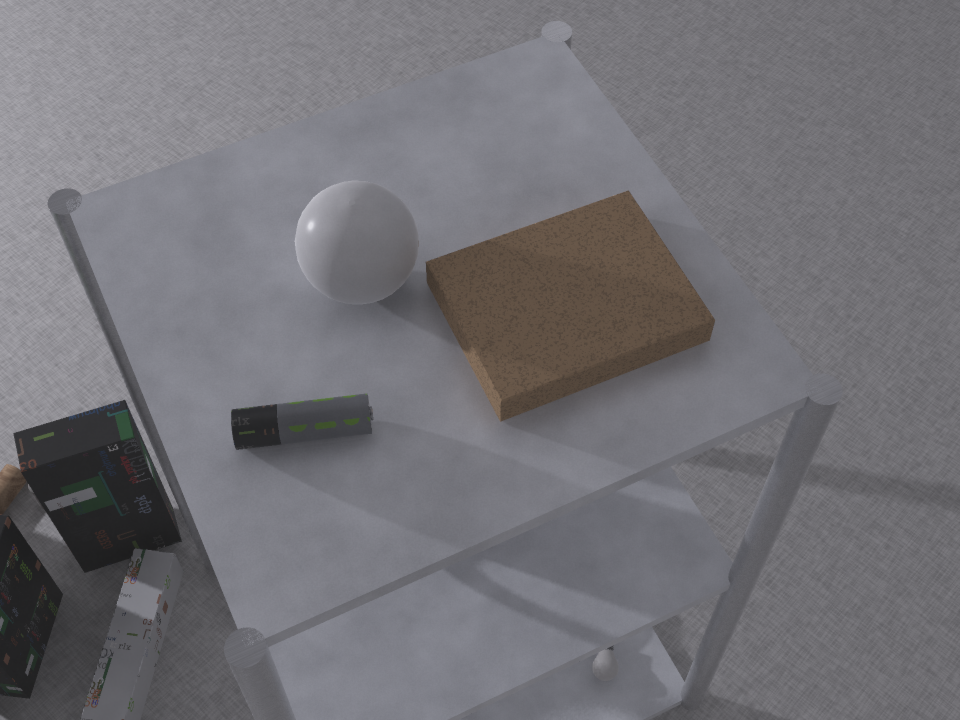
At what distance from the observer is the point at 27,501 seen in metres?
1.21

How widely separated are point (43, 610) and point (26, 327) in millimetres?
335

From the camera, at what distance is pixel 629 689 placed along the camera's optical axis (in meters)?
1.10

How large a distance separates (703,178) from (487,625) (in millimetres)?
723

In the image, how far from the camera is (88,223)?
0.74 m

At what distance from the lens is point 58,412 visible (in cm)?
126.5

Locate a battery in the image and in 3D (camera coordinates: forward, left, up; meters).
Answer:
(301, 421), at (0.648, 0.090, -0.031)

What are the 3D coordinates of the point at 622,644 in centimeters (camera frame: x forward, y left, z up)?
(112.4, -12.5, -25.0)

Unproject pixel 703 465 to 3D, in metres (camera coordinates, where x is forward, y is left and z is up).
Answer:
(1.234, -0.215, -0.102)

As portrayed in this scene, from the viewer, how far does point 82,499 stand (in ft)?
3.51

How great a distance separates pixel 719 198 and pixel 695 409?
784mm

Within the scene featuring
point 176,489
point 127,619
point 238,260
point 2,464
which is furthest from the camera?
point 2,464

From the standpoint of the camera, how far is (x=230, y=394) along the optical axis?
2.228ft

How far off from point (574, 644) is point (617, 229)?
0.30 meters

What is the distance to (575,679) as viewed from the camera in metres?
1.11

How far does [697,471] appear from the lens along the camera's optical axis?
4.036ft

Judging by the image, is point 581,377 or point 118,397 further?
point 118,397

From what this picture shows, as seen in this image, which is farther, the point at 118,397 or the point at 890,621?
the point at 118,397
